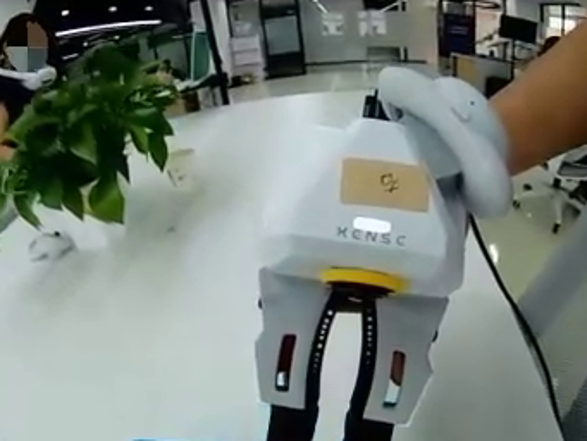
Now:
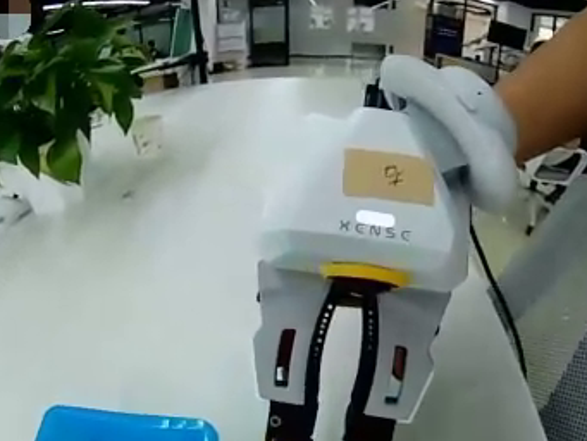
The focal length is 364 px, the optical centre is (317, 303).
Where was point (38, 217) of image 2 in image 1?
[81, 253]
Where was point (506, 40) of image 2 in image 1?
[518, 34]
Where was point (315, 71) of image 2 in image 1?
[332, 79]
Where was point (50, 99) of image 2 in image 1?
[89, 147]
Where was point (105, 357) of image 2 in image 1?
[171, 390]
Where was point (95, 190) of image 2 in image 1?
[136, 225]
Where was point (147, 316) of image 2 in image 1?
[206, 350]
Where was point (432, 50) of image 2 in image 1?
[447, 49]
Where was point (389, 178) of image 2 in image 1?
moved
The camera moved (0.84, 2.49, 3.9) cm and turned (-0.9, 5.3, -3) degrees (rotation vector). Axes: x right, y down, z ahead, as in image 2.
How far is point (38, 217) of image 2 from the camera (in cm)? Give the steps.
In image 1: (81, 253)
Lens distortion: too large to triangulate
Depth by eye ≈ 48.0 cm
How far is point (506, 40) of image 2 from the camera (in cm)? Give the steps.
In image 1: (518, 34)
Lens distortion: too large to triangulate
Depth by eye ≈ 326.1 cm
